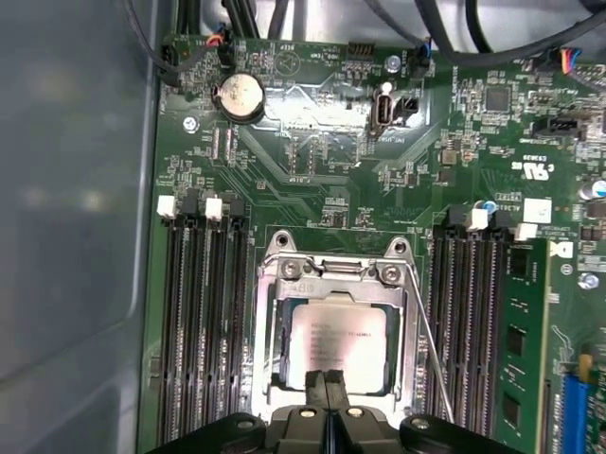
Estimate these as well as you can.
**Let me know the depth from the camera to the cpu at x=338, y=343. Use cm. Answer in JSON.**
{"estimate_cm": 17.1}

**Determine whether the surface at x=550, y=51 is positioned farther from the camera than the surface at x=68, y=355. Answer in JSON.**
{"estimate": true}

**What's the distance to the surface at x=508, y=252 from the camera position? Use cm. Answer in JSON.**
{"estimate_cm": 17.1}

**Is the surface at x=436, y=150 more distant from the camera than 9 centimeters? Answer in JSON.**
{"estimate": true}

